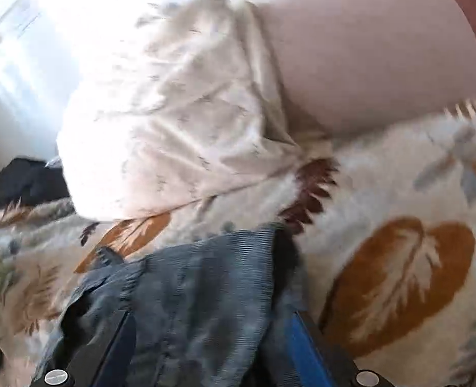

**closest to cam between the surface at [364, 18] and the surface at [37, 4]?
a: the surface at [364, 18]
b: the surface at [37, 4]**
a

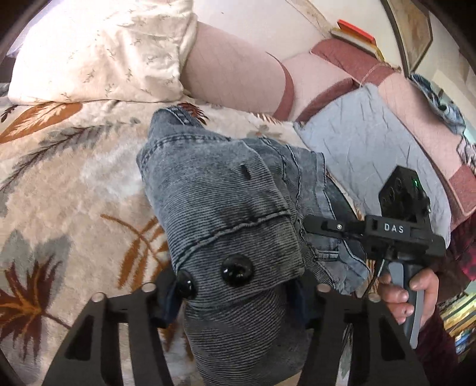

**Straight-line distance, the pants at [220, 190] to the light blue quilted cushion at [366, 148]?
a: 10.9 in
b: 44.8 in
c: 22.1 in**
c

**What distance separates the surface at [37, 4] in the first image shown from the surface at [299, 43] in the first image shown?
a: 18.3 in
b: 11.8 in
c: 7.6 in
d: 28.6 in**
d

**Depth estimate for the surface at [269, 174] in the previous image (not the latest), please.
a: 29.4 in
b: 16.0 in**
b

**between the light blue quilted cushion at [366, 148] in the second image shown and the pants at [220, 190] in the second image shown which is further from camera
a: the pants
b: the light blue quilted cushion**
b

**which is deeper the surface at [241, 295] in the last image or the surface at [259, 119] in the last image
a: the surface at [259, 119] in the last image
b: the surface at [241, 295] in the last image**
a

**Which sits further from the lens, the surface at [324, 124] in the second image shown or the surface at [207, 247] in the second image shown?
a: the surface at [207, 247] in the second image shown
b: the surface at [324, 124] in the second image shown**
b

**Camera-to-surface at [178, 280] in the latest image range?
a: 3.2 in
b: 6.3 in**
a

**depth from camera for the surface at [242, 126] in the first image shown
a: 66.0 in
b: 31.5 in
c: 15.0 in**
c

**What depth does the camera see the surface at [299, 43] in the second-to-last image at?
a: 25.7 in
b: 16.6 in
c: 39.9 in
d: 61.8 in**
b

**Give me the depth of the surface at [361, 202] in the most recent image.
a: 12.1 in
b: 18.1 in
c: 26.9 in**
b

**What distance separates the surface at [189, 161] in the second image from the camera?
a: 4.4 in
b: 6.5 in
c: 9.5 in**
a

